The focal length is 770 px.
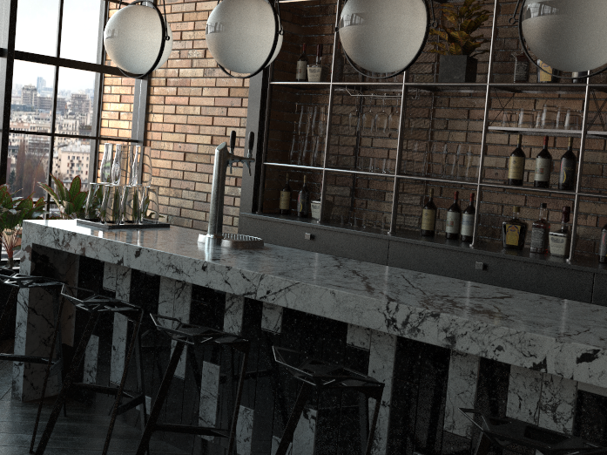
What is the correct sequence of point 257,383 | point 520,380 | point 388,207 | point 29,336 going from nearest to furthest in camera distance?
point 520,380
point 257,383
point 29,336
point 388,207

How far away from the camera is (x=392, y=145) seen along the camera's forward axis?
5221 millimetres

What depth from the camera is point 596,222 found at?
14.4ft

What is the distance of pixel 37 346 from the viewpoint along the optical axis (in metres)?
3.91

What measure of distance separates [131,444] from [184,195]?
9.09ft

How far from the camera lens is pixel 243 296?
3177mm

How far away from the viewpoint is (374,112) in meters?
5.31

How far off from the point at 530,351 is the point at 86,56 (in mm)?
4582

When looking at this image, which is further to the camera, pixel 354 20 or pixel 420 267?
pixel 420 267

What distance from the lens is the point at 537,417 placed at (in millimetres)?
2398

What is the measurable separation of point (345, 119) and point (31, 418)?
2764mm

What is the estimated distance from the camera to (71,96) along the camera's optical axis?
5751mm

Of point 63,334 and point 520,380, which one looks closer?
point 520,380

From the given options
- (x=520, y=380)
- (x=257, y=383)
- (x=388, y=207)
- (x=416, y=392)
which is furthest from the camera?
(x=388, y=207)

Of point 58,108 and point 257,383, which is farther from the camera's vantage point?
point 58,108

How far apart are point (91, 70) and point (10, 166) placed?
98 centimetres

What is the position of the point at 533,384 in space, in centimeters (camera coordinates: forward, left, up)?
(240, -70, -48)

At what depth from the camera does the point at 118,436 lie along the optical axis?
11.7 feet

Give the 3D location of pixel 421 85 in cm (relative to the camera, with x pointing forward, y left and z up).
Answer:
(466, -72, 86)

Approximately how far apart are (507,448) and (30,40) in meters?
4.67

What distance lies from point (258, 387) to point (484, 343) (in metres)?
1.15

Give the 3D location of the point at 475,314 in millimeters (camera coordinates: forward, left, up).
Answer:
(2399, -527, -265)

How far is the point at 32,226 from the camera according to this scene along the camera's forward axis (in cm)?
380
